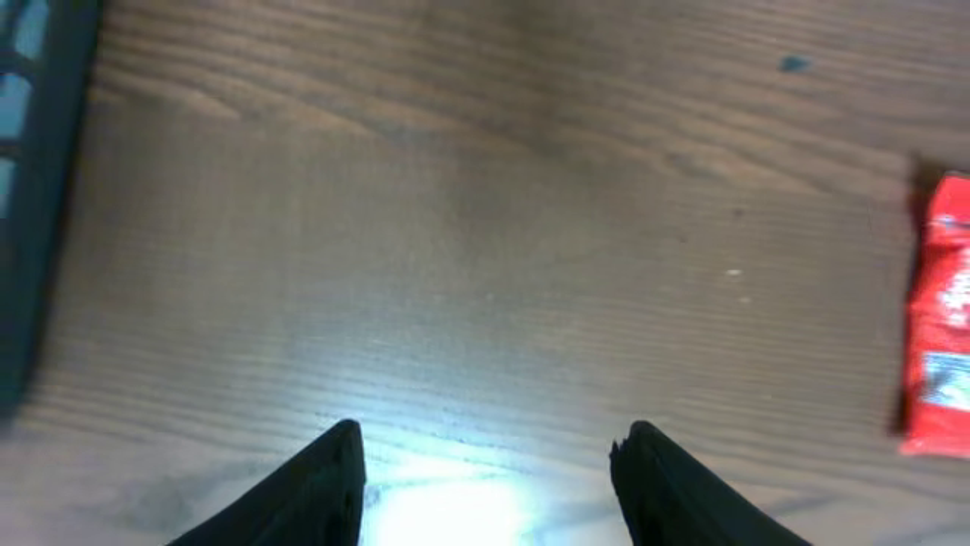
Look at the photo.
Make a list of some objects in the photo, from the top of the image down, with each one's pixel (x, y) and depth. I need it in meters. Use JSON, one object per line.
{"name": "dark green plastic crate", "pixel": [47, 46], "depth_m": 0.229}
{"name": "red plastic packet", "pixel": [937, 375], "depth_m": 0.283}

